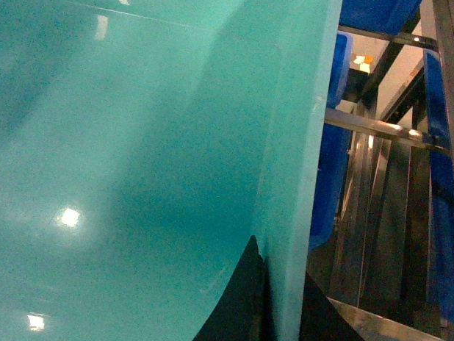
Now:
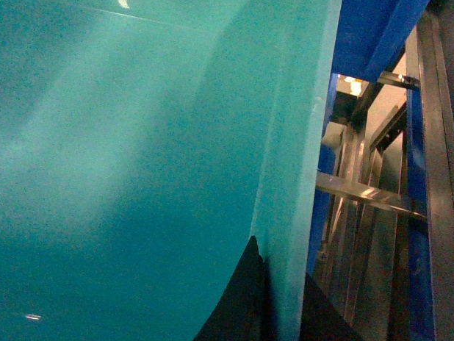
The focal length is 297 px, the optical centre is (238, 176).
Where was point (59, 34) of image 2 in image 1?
out of view
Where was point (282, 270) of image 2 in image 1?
on the gripper
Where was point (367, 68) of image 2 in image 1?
[385, 30]
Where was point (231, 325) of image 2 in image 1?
on the gripper
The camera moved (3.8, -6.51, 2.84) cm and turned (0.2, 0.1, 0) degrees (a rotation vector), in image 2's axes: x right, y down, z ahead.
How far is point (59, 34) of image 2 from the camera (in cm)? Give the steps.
Same point in image 1: out of view, so can't triangulate
Estimated depth ~ 20.7 cm
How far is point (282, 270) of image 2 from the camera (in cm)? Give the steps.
Same point in image 1: it moves with the camera, so can't triangulate
Estimated depth ~ 7.0 cm
